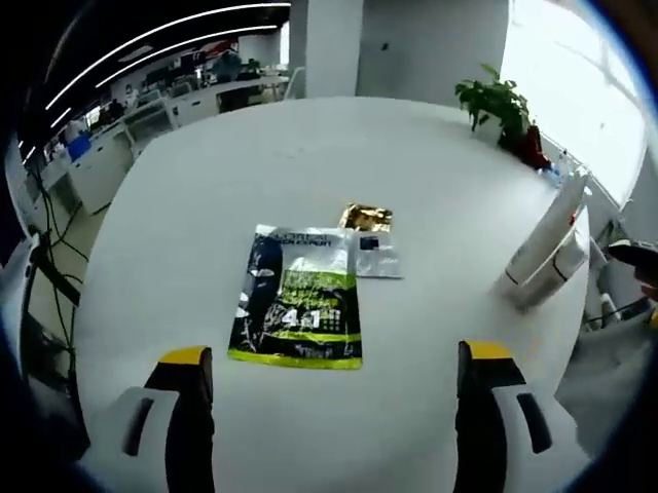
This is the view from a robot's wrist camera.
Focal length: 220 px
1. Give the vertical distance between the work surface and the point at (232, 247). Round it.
~0.00 m
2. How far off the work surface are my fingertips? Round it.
~0.06 m
